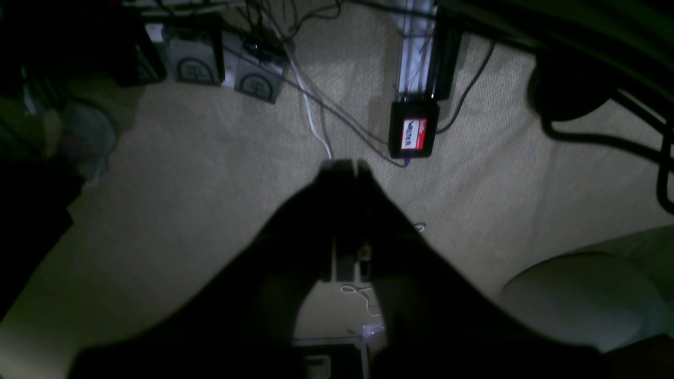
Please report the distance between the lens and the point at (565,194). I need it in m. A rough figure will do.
Somewhere near 0.38 metres.
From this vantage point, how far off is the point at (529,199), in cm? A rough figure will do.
The camera is 38 centimetres from the point at (529,199).
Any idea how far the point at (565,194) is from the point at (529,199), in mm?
I get 46 millimetres.
